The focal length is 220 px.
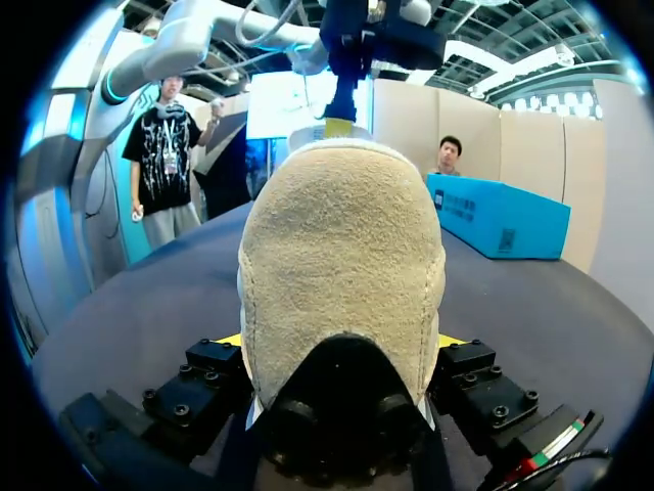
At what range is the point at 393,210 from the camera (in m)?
0.068

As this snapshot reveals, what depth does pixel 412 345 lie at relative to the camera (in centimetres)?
6.6

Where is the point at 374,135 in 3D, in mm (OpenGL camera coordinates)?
(301, 1062, -1757)

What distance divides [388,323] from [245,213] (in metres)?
0.648

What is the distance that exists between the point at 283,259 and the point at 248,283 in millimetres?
16

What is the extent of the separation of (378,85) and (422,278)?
7.192ft

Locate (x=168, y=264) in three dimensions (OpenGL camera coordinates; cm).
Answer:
(-27.4, -2.0, -25.9)

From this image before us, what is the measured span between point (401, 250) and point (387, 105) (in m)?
2.114

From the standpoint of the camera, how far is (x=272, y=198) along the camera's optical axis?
6.9 cm

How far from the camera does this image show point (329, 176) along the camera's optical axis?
0.067 metres

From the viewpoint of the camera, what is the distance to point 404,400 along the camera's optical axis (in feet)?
0.174

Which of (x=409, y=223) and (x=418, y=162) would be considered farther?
(x=418, y=162)

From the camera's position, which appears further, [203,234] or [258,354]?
[203,234]

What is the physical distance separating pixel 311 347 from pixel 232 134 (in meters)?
2.165

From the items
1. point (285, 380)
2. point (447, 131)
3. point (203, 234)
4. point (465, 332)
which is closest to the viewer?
point (285, 380)

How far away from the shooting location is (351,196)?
0.067 metres

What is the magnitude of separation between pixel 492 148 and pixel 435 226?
2.493m

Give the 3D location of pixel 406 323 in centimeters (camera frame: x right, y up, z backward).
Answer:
(2.1, -2.4, -6.7)

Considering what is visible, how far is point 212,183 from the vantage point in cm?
181.7

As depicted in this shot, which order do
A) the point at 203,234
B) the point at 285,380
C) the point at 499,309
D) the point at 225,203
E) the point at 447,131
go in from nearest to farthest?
the point at 285,380
the point at 499,309
the point at 203,234
the point at 447,131
the point at 225,203

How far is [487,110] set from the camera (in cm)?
152.7

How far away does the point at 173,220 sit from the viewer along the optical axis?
990 mm

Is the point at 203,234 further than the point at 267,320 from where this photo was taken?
Yes
